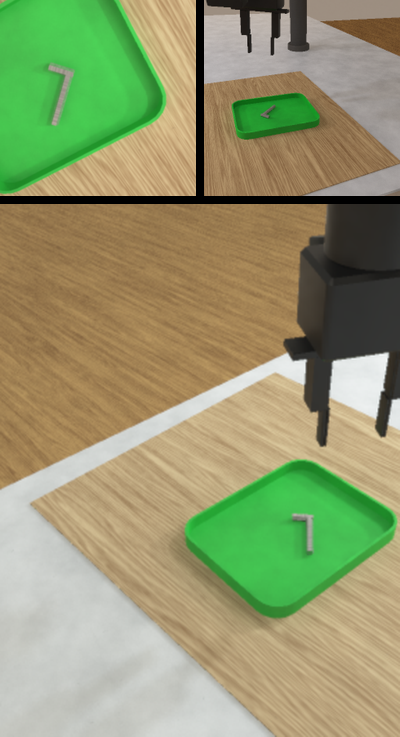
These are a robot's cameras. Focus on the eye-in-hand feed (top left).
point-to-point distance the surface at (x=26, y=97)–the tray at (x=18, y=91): 0.8 cm
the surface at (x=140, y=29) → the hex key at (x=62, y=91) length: 8.0 cm
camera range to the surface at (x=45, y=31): 22.5 cm
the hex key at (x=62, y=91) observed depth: 23.2 cm
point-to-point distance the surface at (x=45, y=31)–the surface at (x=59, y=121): 7.3 cm
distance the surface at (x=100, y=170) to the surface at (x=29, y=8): 15.0 cm
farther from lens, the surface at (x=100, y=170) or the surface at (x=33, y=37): The surface at (x=100, y=170)
